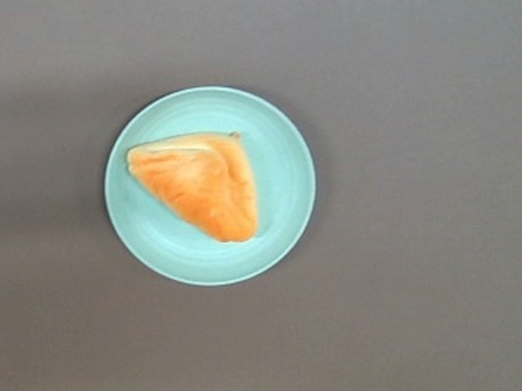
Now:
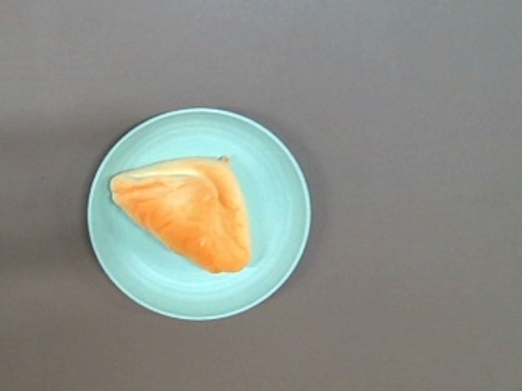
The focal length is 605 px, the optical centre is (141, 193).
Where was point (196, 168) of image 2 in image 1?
[208, 143]
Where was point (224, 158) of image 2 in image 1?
[235, 134]
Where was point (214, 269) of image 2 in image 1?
[223, 238]
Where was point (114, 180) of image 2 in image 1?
[131, 152]
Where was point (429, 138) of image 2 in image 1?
[431, 120]
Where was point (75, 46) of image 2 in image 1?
[97, 24]
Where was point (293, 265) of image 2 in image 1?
[296, 237]
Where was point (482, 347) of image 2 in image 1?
[474, 319]
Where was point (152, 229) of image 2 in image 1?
[165, 199]
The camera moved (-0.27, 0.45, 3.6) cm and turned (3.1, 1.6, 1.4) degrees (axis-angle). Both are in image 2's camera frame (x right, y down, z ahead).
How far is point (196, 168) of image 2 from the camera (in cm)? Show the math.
Same point in image 1: (208, 143)
Lens distortion: small
Corrected for the turn = (208, 143) rotated by (-3.1, -1.6, -1.4) degrees = (190, 175)
Disparity in y = 175 − 168 = 7 px, too small to triangulate
Estimated depth ≈ 53.4 cm
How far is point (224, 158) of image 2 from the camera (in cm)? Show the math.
Same point in image 1: (235, 134)
Lens distortion: small
Corrected for the turn = (235, 134) rotated by (-3.1, -1.6, -1.4) degrees = (216, 165)
Disparity in x = 216 − 224 = -8 px, too small to triangulate
Estimated depth ≈ 54.5 cm
